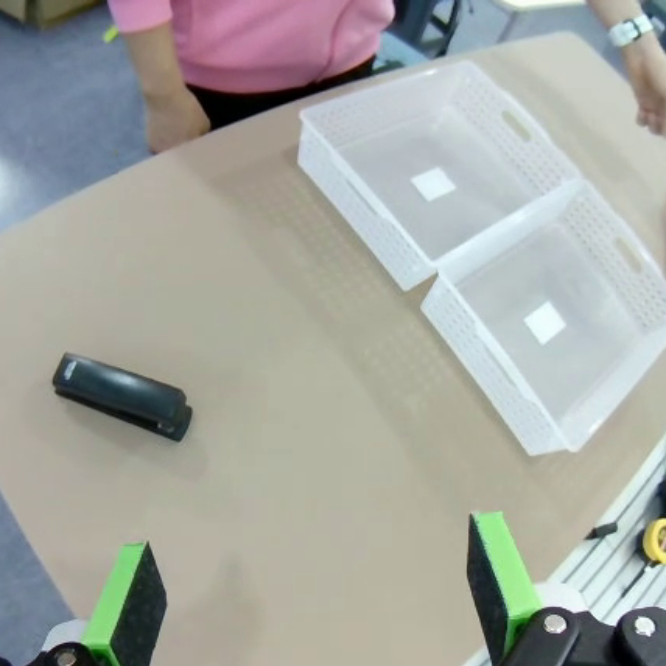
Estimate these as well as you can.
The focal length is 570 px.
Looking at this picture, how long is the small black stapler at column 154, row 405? 11.9 centimeters
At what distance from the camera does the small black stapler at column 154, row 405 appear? 43.3 centimeters
